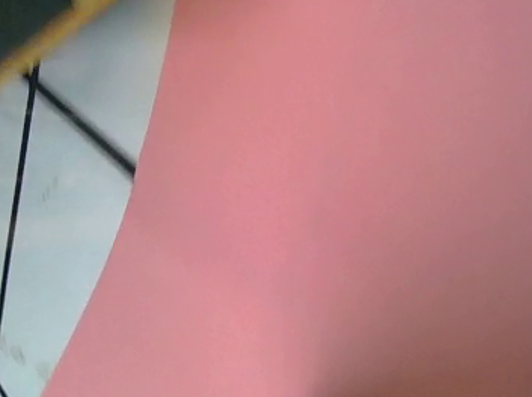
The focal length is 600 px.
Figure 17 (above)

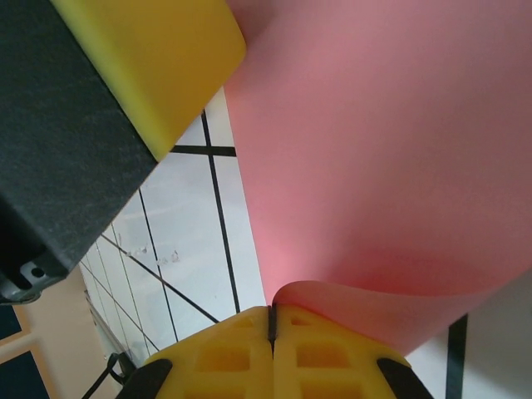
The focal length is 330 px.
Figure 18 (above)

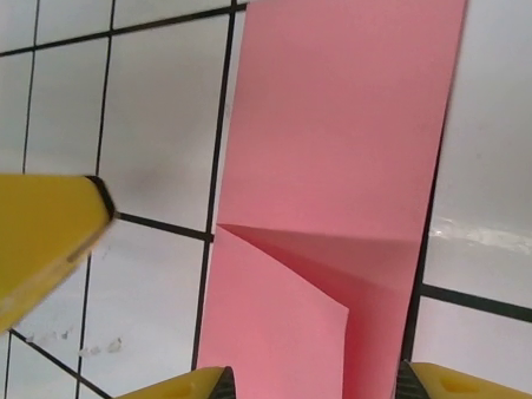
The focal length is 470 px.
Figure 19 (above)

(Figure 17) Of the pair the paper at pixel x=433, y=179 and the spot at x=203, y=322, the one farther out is the spot at x=203, y=322.
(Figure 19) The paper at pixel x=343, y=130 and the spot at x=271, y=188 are 1.5 inches apart.
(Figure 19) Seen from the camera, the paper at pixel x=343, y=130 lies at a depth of 6.5 inches.
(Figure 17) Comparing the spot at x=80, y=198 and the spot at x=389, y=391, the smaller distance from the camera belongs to the spot at x=389, y=391.
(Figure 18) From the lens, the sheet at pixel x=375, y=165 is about 3.2 inches away.
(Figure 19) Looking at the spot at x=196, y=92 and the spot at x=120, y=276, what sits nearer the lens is the spot at x=196, y=92.
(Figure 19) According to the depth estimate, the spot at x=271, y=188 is 7.3 inches from the camera.
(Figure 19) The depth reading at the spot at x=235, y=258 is 7.8 inches.
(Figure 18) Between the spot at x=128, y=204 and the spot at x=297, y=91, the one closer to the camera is the spot at x=297, y=91.
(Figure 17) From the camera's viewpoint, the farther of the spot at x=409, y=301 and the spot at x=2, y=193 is the spot at x=2, y=193.
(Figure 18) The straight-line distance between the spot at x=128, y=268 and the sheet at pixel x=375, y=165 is 11.2 inches.
